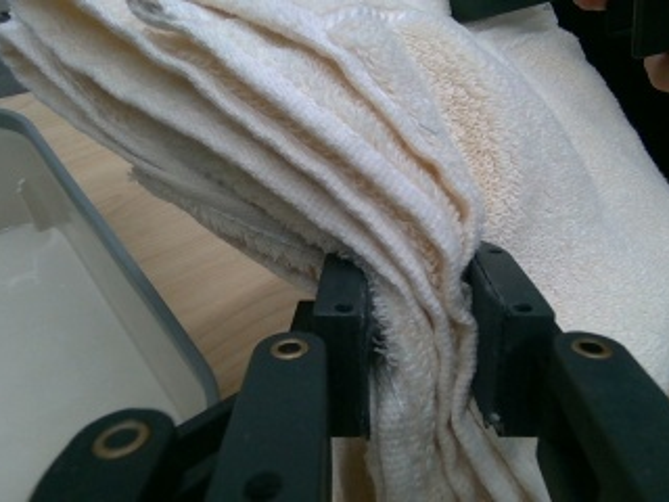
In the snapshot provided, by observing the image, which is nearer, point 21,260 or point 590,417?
point 590,417

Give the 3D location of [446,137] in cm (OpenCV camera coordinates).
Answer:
(2.3, -2.4, 9.3)

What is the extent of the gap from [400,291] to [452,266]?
0.01m

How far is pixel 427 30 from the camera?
0.12m

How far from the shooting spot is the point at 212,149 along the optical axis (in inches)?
3.23

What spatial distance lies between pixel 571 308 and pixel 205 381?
0.13 m

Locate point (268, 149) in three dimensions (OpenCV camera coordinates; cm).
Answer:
(-1.2, -1.8, 8.2)

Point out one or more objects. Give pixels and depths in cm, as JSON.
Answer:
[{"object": "towel", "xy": [417, 178], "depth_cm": 8.9}, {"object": "grey bin", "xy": [132, 291], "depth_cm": 21.4}]

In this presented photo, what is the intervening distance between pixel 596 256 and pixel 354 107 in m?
0.07

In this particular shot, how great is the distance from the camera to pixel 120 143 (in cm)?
9.1

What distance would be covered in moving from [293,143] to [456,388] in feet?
0.18

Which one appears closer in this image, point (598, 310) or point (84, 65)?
point (84, 65)

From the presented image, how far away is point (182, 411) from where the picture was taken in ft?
0.78

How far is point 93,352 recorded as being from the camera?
0.889 ft

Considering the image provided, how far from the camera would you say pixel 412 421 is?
0.09 metres

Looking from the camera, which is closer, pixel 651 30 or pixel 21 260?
pixel 651 30

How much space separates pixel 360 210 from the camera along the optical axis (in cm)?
8.3

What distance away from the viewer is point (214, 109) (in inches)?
3.28
